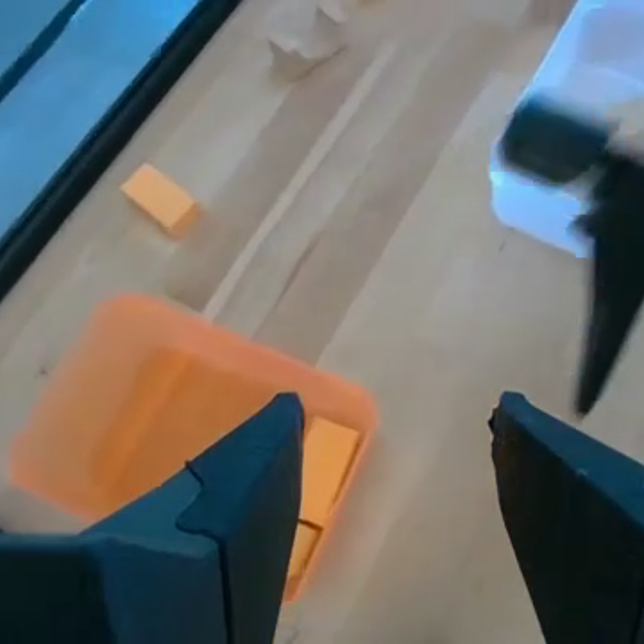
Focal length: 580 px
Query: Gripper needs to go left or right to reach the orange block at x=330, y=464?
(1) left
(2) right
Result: (1) left
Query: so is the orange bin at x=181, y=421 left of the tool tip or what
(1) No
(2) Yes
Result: (2) Yes
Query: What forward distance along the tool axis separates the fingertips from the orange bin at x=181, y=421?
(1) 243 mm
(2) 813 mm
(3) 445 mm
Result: (1) 243 mm
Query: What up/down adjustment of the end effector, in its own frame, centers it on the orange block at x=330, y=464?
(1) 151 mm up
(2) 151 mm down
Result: (2) 151 mm down
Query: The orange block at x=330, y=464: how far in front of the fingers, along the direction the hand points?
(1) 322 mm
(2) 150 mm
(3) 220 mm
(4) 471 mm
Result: (3) 220 mm
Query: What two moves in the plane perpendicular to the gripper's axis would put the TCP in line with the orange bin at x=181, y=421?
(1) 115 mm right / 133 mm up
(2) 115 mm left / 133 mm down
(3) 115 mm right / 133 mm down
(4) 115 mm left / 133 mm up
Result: (2) 115 mm left / 133 mm down
